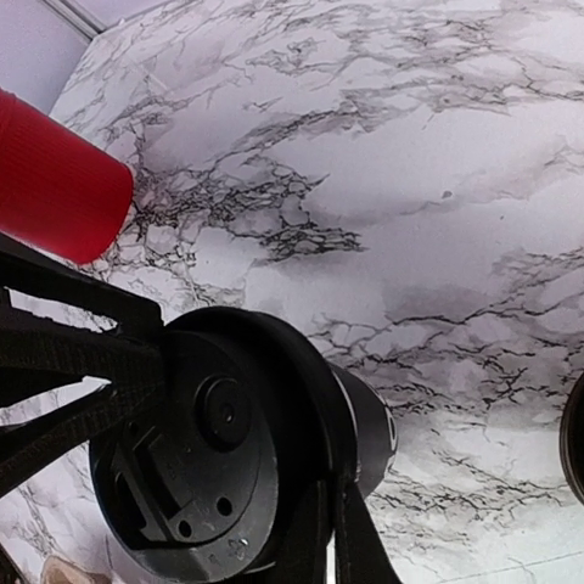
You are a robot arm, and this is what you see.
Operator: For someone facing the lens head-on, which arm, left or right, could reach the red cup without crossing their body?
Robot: Right
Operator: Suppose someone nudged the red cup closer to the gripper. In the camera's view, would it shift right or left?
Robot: Right
